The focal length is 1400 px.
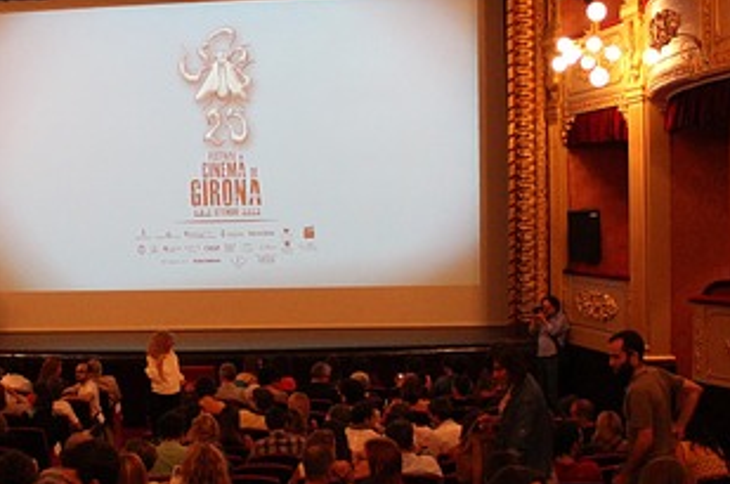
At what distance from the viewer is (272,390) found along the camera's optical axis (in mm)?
10561

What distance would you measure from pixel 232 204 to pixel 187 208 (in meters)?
0.54

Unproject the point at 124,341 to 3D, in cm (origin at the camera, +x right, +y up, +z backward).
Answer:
(-278, -114, -1596)

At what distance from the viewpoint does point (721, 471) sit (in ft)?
24.6

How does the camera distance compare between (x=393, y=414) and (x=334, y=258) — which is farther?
(x=334, y=258)

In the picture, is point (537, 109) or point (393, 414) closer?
point (393, 414)

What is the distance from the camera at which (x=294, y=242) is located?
1649 cm

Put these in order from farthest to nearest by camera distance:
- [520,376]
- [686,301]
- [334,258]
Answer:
[334,258] → [686,301] → [520,376]

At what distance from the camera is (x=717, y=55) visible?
1195cm

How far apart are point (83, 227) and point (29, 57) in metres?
2.20

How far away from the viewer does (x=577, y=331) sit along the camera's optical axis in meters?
15.5

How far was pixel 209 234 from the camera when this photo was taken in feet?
54.2

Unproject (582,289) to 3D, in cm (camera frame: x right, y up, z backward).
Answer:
(236, -52, -1549)

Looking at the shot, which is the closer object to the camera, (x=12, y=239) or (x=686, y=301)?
(x=686, y=301)

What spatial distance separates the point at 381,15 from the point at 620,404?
5701mm

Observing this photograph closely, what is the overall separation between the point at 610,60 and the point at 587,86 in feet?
3.58

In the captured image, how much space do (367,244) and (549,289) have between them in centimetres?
215

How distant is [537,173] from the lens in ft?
53.1

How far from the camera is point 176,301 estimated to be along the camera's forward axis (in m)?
16.7

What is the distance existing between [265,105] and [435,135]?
202cm

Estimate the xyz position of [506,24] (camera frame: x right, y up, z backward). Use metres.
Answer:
(1.61, 2.49, -16.33)

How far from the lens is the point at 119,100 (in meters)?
16.7

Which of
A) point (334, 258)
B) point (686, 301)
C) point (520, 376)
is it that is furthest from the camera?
point (334, 258)
